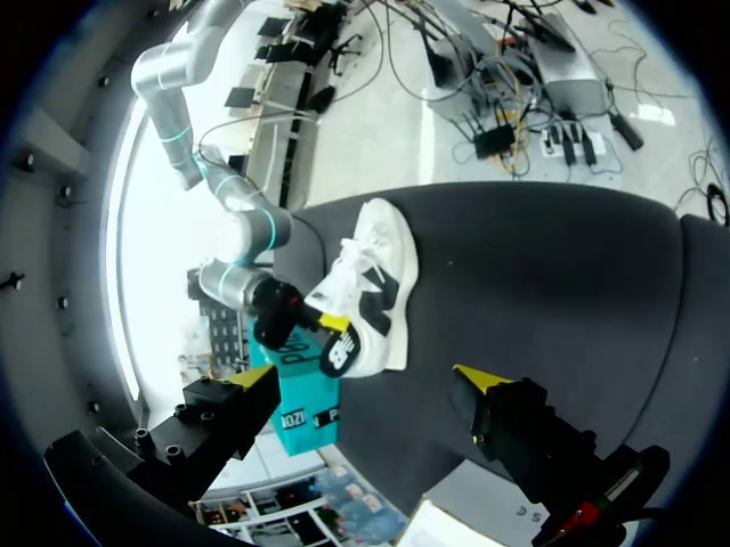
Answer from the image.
How much distance lies between the shoe at 371,268 and the spot at 162,280, point to point?
328 centimeters
Is it the spot at 380,470 or the shoe at 371,268 that's closer to the camera?
The shoe at 371,268
I want to know how far the spot at 162,280 is from the camera.
231 centimeters
